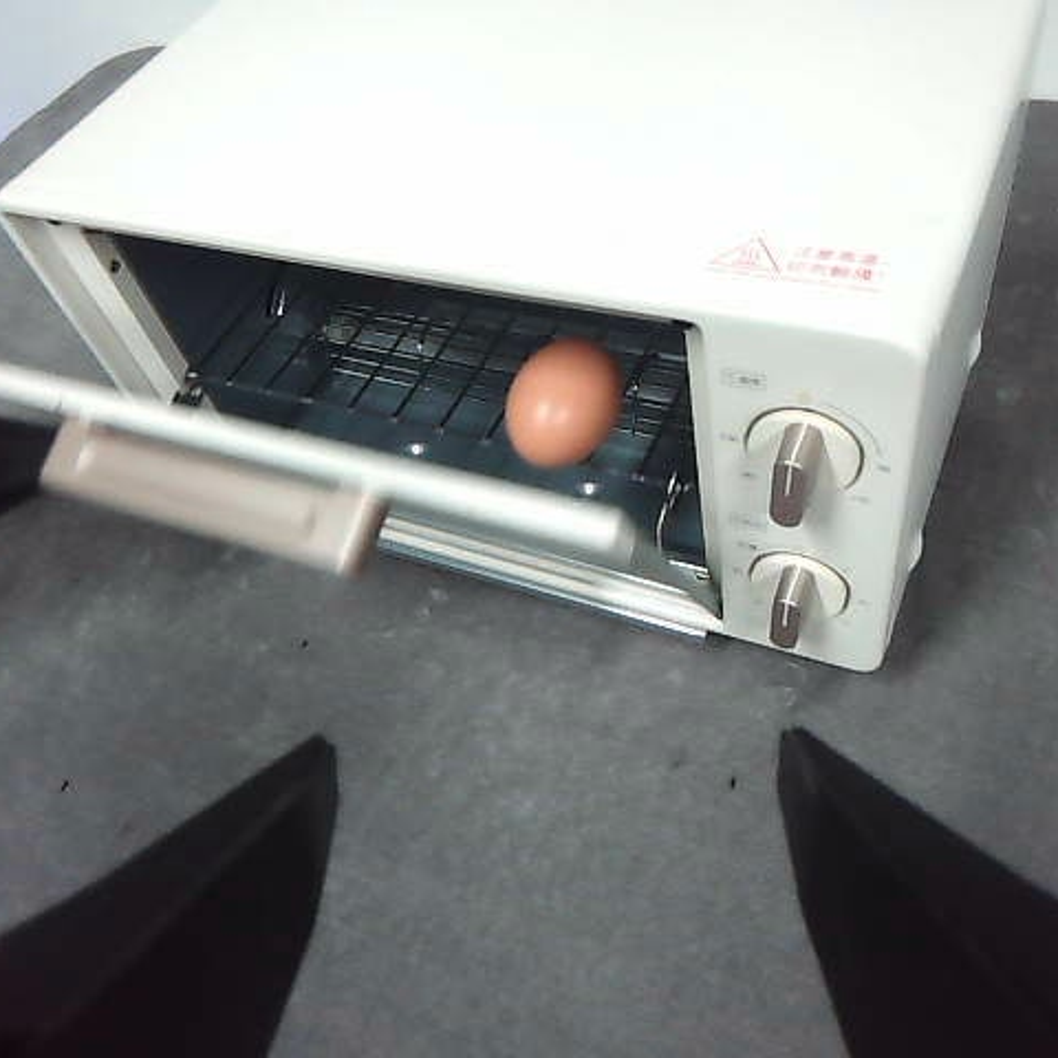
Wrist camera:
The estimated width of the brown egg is 2 inches.
